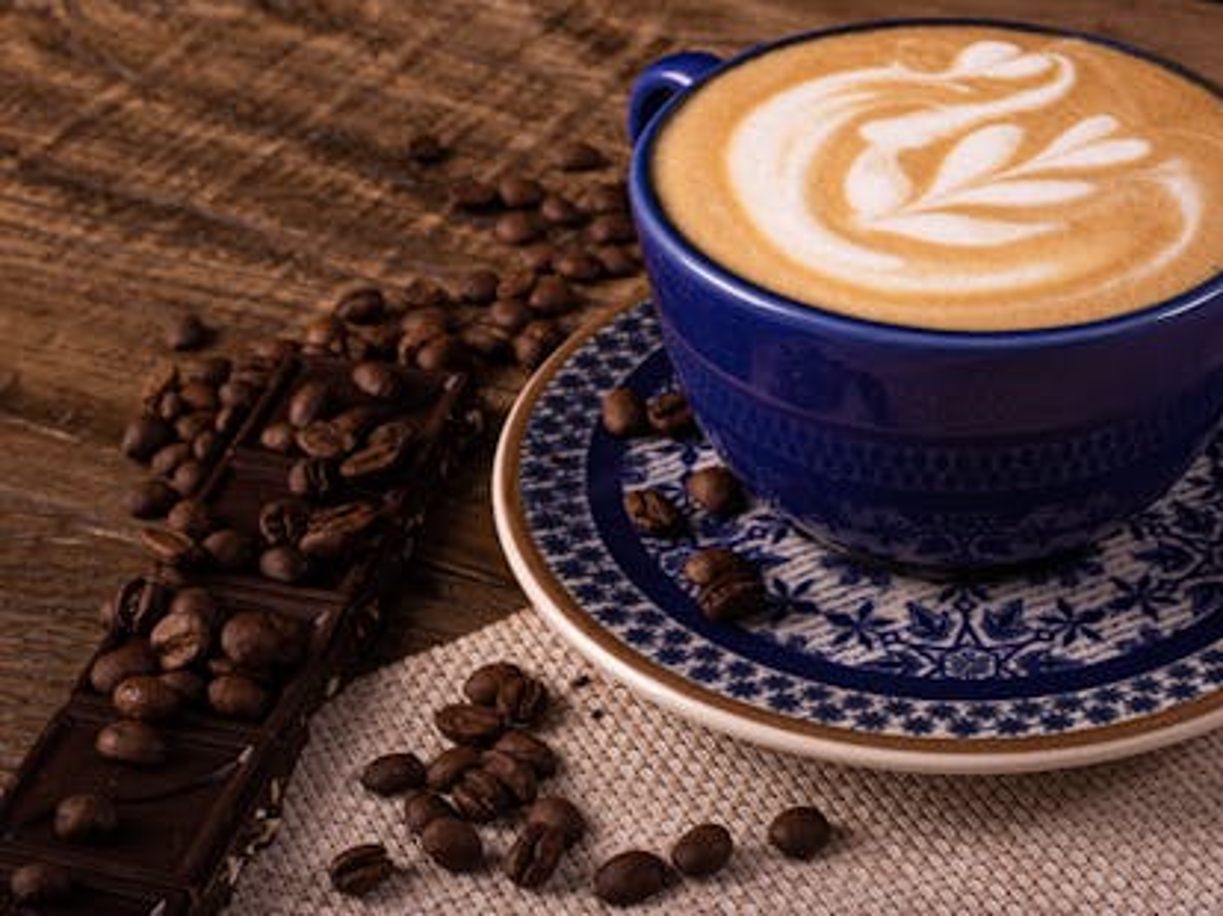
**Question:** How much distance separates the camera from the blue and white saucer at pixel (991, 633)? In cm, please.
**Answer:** Approximately 52.0 cm.

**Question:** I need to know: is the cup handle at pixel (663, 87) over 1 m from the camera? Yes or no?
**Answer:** no

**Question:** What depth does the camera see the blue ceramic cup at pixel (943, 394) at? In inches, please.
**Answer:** About 19.4 in.

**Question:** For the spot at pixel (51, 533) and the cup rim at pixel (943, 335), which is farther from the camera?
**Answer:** The spot at pixel (51, 533), it's more distant.

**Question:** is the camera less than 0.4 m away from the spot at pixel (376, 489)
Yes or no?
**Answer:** no

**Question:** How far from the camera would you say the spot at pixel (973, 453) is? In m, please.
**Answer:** Depth: 0.504 m.

